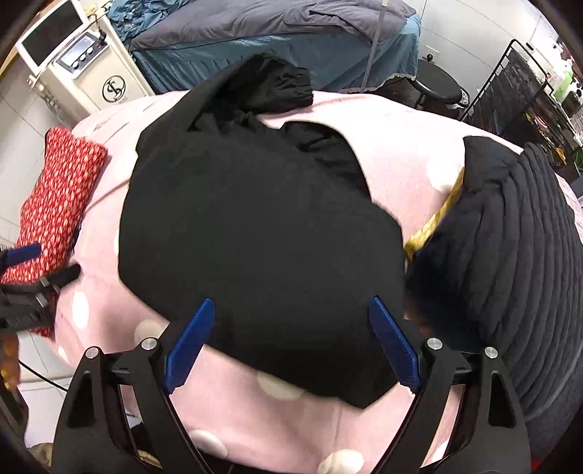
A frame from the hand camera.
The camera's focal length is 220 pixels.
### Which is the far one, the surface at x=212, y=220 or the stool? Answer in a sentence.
The stool is the more distant one.

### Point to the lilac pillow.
I can't find the lilac pillow in this picture.

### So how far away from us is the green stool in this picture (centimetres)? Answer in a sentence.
I can't see the green stool here.

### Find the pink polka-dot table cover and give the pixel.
x=400, y=153

